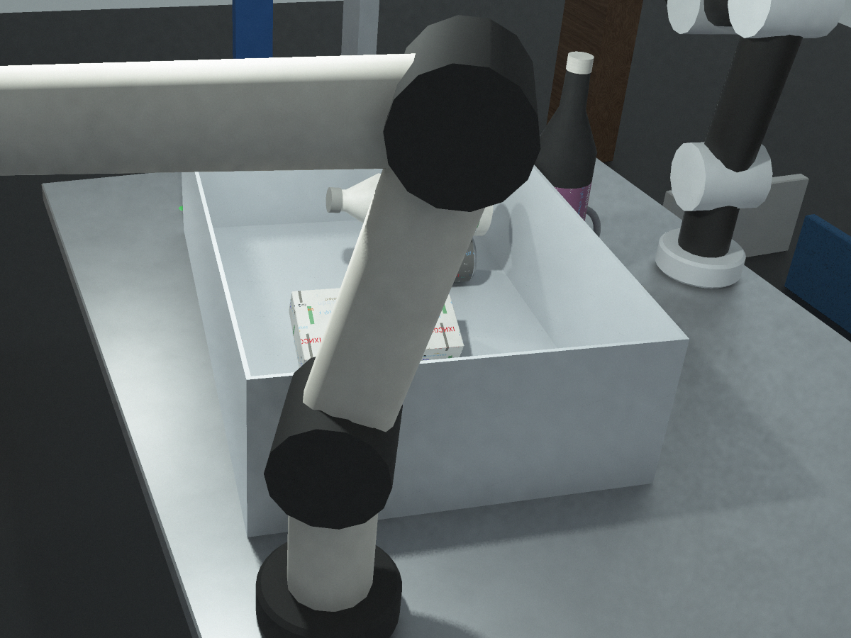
depth to the spot at pixel <442, 431> (cm): 93.8
distance camera to the spot at pixel <698, 385> (cm): 120.7
line length the spot at pixel <408, 396> to the spot at pixel <279, 12> (cm): 500.4
depth at the spot at pixel <408, 396> (cm): 90.6
the spot at pixel <279, 12> camera depth (cm): 556.2
the spot at pixel <595, 378> depth from viewpoint (cm): 95.6
the spot at pixel <220, 429> camera distance (cm): 106.5
distance camera to the spot at pixel <85, 446> (cm): 245.0
